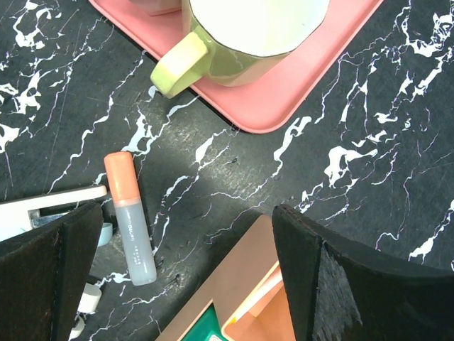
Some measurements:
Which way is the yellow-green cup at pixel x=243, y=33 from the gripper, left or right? right
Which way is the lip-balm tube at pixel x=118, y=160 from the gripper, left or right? left
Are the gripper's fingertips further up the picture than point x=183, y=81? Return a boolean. false
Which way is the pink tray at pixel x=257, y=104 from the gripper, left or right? right
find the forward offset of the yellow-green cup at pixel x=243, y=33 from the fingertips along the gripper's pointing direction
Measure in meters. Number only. 0.083
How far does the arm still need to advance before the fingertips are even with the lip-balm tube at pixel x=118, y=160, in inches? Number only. 3.7
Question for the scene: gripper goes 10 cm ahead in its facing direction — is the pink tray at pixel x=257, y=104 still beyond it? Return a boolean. true
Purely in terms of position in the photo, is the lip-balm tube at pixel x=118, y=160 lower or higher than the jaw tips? higher
